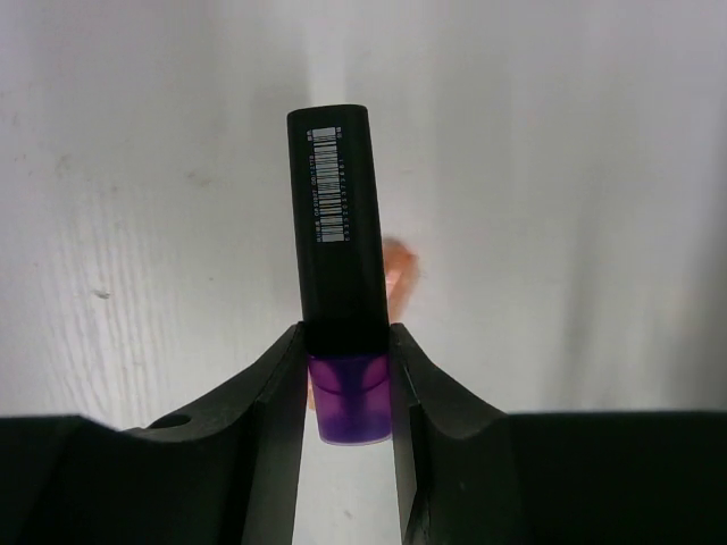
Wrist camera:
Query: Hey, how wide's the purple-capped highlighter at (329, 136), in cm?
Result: 2.5
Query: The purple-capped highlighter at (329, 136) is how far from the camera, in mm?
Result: 127
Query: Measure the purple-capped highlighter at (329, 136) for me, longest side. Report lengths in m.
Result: 0.097
